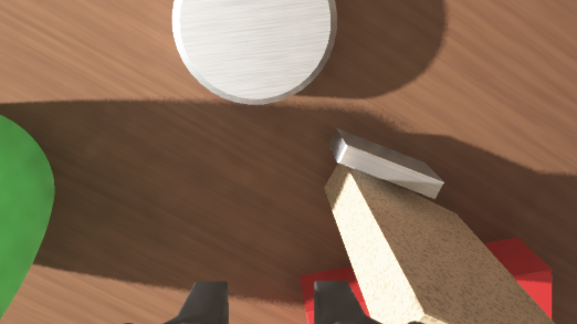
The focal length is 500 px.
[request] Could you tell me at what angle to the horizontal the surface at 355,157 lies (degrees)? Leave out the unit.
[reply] 0
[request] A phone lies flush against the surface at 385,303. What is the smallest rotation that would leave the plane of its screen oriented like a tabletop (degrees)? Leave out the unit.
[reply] 90
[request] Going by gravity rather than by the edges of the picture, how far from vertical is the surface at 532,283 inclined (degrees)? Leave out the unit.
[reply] 90
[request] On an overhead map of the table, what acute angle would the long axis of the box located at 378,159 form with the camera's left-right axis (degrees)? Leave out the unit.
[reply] 23
